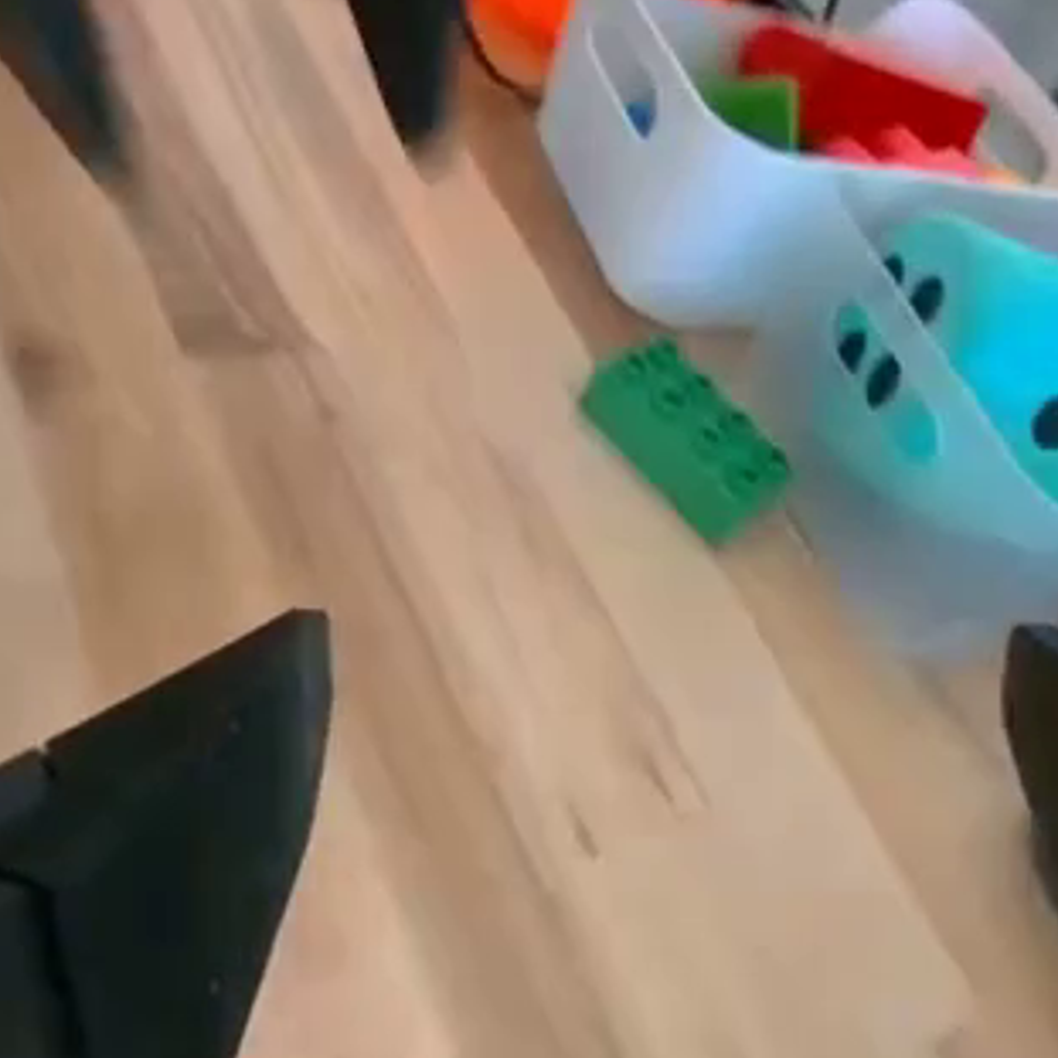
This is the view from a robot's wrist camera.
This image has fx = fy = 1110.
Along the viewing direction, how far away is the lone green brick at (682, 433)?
Roughly 33.3 cm.
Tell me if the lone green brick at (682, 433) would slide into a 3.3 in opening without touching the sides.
Yes.
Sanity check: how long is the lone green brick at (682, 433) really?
Roughly 6.7 cm.
